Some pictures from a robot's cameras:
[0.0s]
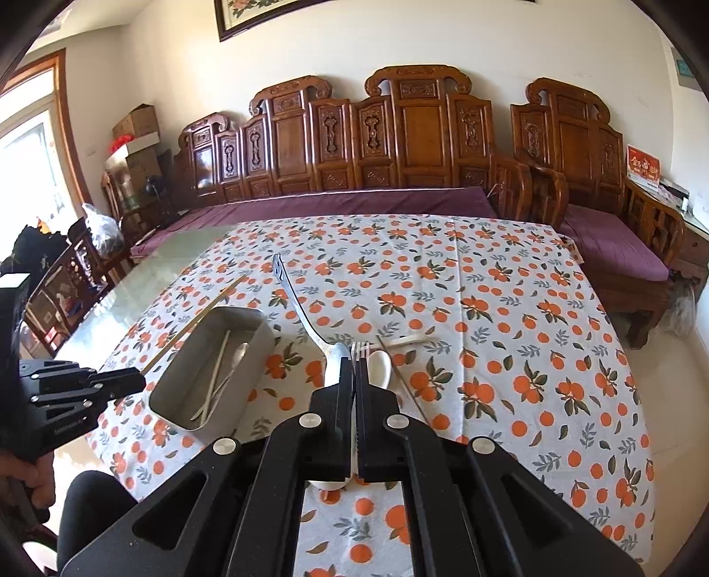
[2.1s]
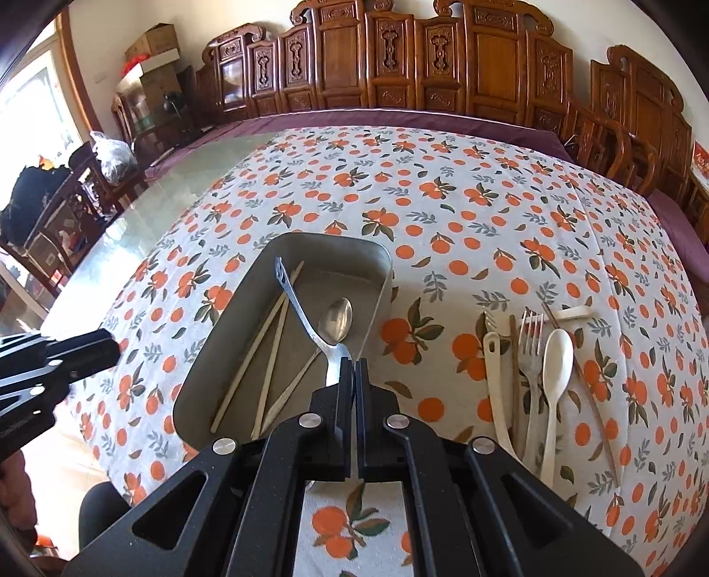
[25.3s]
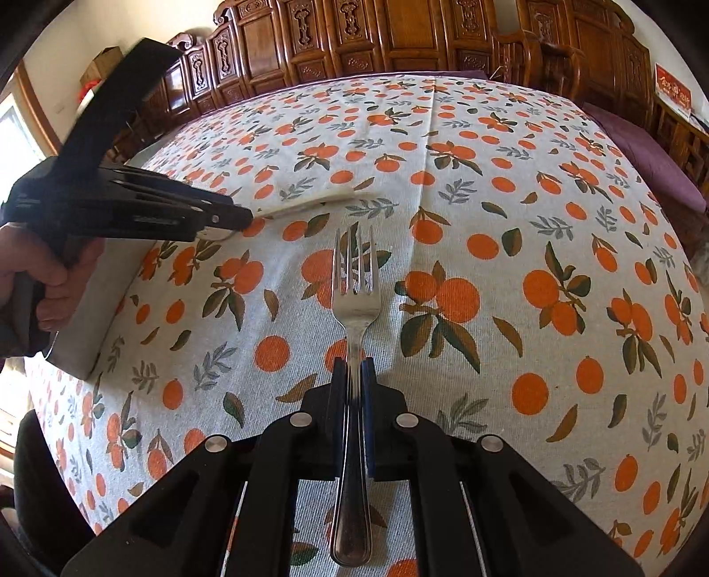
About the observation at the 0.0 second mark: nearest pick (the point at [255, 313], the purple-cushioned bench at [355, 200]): the point at [255, 313]
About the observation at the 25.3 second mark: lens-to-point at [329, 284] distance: 16.4 centimeters
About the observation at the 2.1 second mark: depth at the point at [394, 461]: 6.5 centimeters
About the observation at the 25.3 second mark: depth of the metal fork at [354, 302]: 14.6 centimeters
